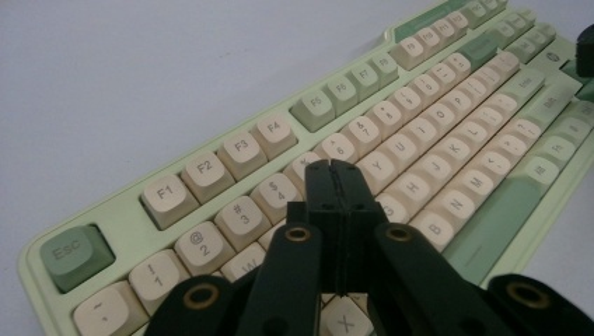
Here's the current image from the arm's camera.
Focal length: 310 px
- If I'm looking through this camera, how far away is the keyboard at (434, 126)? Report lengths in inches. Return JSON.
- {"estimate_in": 6.7}
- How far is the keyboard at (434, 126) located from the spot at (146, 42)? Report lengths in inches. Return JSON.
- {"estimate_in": 8.7}
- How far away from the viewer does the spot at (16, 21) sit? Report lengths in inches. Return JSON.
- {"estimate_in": 9.5}
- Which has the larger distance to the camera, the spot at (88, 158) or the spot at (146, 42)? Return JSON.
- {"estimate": "spot at (146, 42)"}
